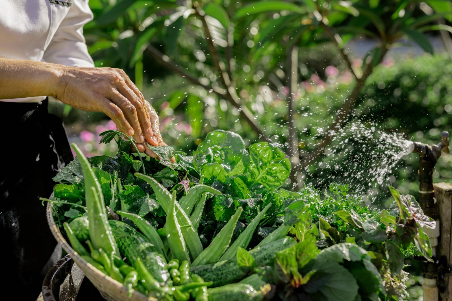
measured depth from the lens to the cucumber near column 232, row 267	79.4 cm
